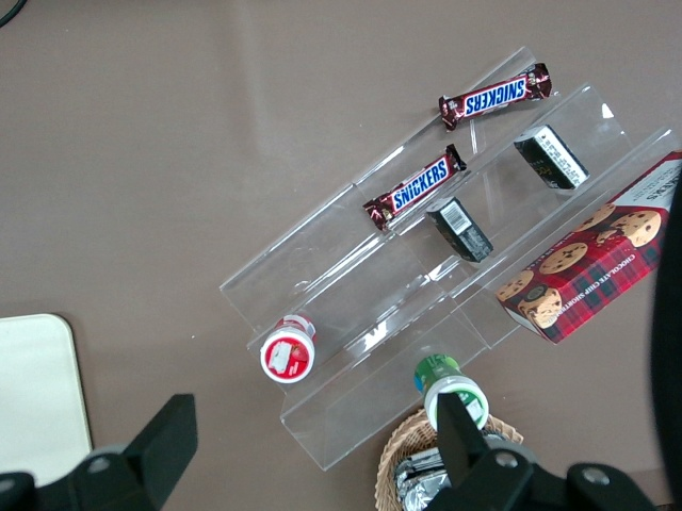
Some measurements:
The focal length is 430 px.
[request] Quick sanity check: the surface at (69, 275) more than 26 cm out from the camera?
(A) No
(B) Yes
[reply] B
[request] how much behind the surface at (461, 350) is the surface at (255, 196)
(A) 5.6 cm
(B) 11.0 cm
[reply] B
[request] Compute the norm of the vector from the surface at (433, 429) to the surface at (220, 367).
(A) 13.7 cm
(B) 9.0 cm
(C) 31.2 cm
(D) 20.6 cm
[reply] C
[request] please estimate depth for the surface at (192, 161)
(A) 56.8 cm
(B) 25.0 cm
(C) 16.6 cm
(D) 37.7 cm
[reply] A
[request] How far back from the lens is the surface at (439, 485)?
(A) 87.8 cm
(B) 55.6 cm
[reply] B
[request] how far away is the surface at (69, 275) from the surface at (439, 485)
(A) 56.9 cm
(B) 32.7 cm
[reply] A
